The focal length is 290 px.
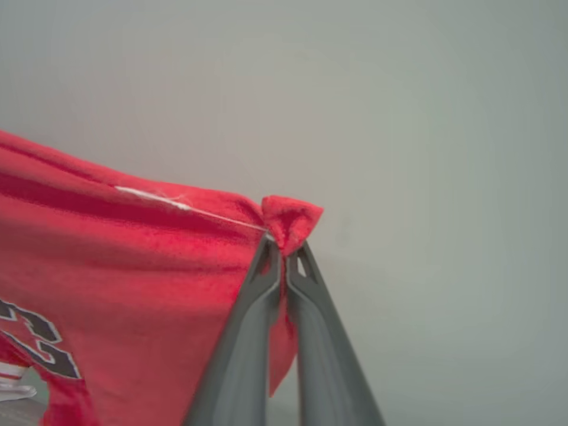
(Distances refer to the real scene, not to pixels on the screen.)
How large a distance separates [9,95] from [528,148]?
0.417 m

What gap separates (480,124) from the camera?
7.00 inches

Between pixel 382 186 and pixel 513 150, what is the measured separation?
0.261ft

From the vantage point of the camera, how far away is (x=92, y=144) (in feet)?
0.822

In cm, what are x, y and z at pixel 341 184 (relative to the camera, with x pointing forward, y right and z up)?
(21.4, 4.2, 2.1)

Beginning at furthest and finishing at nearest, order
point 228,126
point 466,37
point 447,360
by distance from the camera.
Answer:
point 447,360 > point 228,126 > point 466,37

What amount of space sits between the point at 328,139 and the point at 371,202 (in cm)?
5.6

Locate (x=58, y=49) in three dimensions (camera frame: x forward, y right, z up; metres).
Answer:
(0.219, -0.182, 0.132)

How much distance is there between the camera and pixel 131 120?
23.2cm

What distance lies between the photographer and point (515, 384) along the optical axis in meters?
0.259

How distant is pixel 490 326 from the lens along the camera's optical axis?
238 mm

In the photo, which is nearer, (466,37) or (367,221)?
(466,37)

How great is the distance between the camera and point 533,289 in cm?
21.6

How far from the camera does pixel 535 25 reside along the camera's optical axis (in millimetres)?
176

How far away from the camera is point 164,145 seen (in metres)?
0.235

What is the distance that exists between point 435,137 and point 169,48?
191 millimetres

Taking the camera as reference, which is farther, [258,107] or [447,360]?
[447,360]

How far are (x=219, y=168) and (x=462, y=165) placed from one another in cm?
17.3

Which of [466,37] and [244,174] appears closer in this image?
[466,37]

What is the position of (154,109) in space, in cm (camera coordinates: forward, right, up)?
(22.3, -10.2, 8.1)

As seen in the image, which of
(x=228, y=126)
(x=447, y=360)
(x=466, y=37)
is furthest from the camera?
(x=447, y=360)

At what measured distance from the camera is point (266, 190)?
0.231 m

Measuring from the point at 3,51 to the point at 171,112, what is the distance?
0.171 metres
